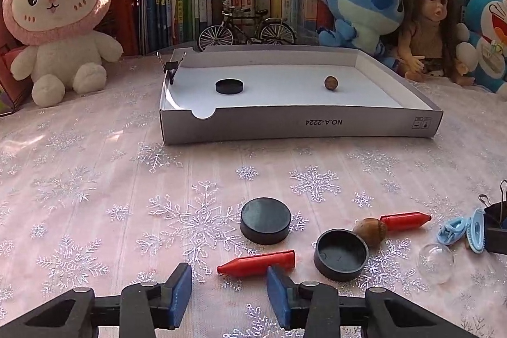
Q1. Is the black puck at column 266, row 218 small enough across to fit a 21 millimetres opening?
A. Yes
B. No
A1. B

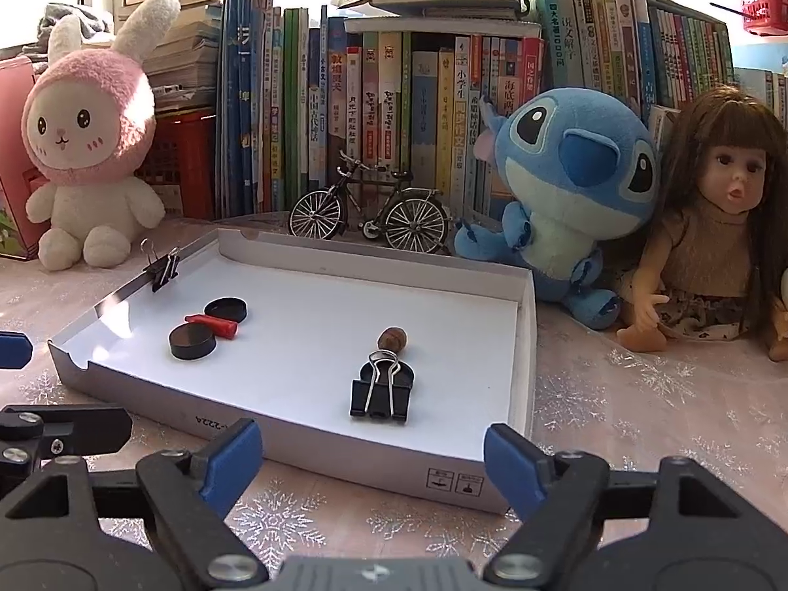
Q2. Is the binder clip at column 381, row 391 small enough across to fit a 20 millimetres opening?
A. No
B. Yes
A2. A

